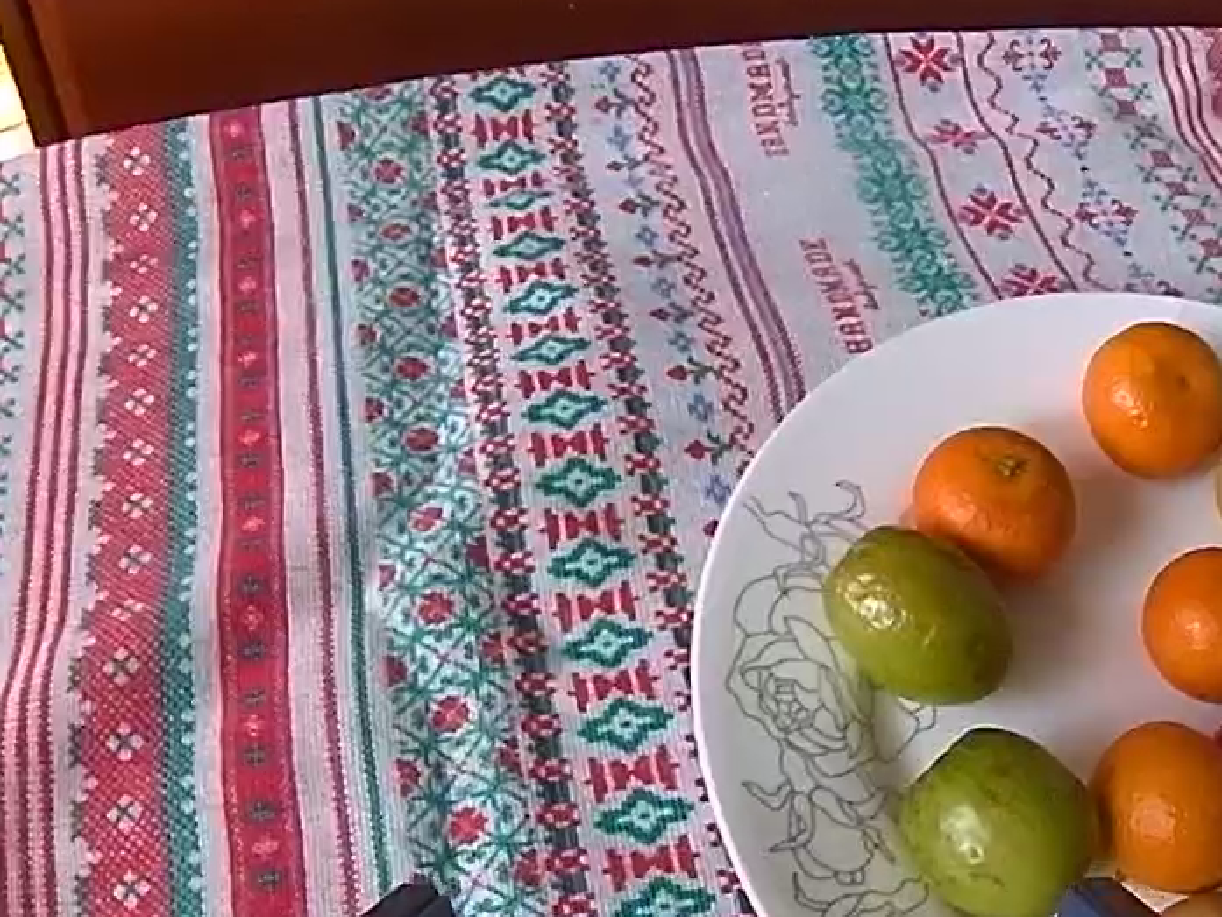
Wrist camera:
Would the green fruit seen at (917, 619) turn out too wide for fingers spreading to 0.02 meters? (Y/N)
Y.
Does the green fruit seen at (917, 619) need moving right or left to be centred horizontally in the frame?
left
